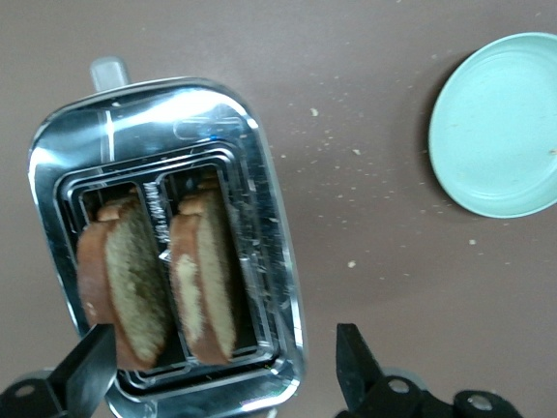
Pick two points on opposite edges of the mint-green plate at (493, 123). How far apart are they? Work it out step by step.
Actual size ≈ 19.0 cm
Opposite edges: (492, 43), (492, 216)
Size in pixels = 216 − 43 = 173 px
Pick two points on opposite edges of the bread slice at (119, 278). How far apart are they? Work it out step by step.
Actual size ≈ 10.4 cm
Opposite edges: (103, 207), (141, 370)
Size in pixels = √((141 − 103)² + (370 − 207)²) = 167 px
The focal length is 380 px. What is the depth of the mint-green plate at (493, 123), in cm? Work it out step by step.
Distance from the camera = focal length × actual size / size in pixels = 380 × 19.0 / 173 = 41.7 cm
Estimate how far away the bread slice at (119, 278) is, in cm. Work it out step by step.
Distance from the camera = focal length × actual size / size in pixels = 380 × 10.4 / 167 = 23.7 cm
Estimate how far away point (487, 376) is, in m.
0.494
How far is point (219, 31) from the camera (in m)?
0.386
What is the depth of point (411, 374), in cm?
48.6
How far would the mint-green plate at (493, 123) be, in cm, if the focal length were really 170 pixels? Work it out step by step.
Distance from the camera = focal length × actual size / size in pixels = 170 × 19.0 / 173 = 18.7 cm
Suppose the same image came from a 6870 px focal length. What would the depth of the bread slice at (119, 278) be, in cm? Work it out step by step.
Distance from the camera = focal length × actual size / size in pixels = 6870 × 10.4 / 167 = 427.8 cm
